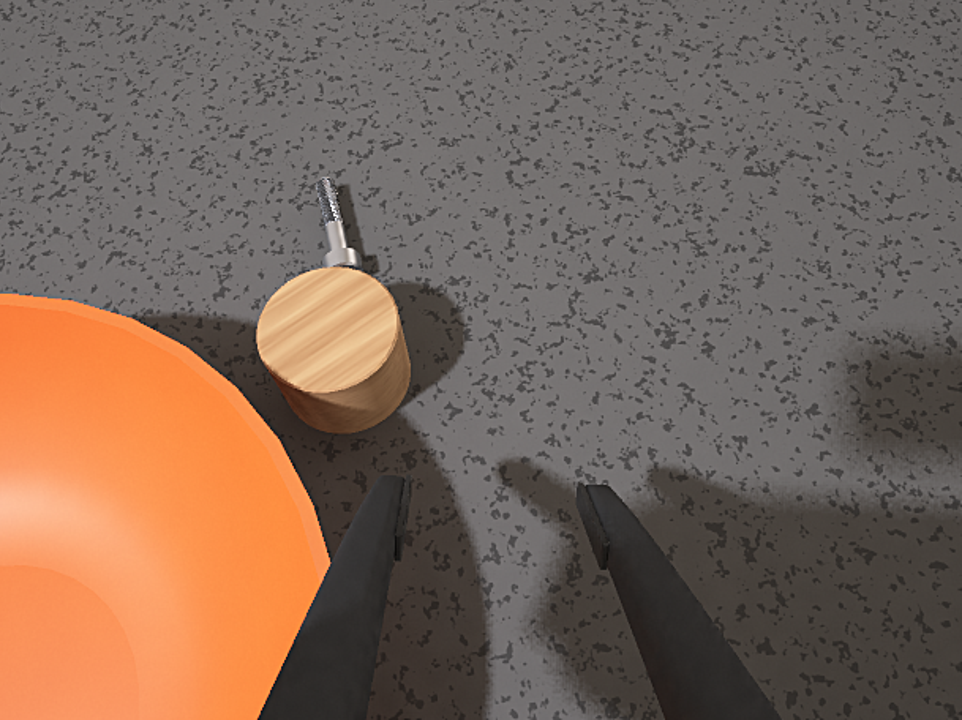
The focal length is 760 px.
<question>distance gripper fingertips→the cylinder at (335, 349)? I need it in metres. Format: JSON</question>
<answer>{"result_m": 0.057}</answer>
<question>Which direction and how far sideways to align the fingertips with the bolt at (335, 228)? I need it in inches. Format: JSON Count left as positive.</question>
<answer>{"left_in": 1.7}</answer>
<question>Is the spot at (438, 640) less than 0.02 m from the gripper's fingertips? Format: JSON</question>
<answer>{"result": false}</answer>
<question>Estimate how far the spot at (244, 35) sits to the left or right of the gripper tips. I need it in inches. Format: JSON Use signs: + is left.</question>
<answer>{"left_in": 3.4}</answer>
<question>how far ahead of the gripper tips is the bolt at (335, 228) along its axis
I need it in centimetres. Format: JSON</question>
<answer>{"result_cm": 8.5}</answer>
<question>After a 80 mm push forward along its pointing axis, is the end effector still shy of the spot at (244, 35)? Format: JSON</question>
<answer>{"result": true}</answer>
